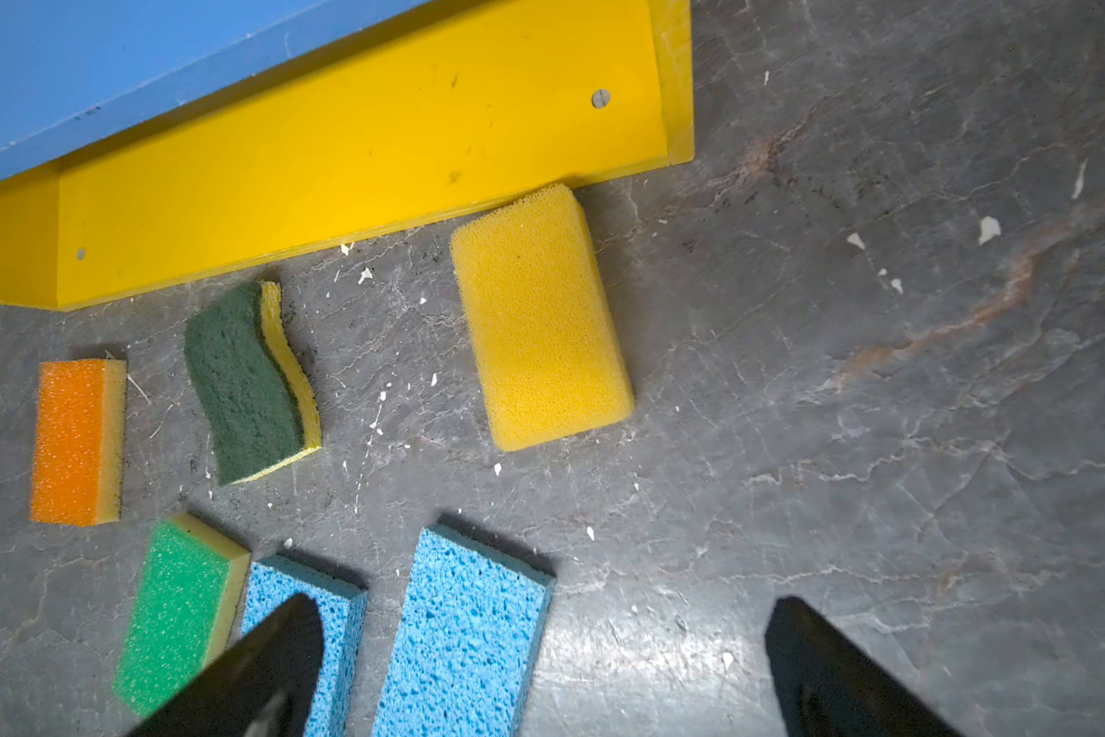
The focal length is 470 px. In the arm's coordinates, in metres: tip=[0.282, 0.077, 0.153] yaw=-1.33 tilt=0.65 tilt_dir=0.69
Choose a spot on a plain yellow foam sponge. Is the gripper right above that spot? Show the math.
Plain yellow foam sponge: pixel (523, 255)
Where the gripper would land: (647, 494)
Offset right in the picture ≈ -0.057 m
Offset up in the picture ≈ 0.111 m
Picture right, in the arm's axes = (cos(yaw), sin(yaw)) = (cos(-1.33), sin(-1.33)) = (0.238, -0.971)
Picture up, in the arm's axes = (-sin(yaw), cos(yaw)) = (0.971, 0.238)
Move = offset right · picture right + offset up · picture up = -0.057 · (0.238, -0.971) + 0.111 · (0.971, 0.238) = (0.094, 0.082) m
Target = tip + move = (0.282, 0.077) + (0.094, 0.082) = (0.376, 0.159) m
Distance to move = √(0.094² + 0.082²) = 0.125 m
Lined up (within 0.02 m)? 0.125 ≥ 0.02, so no
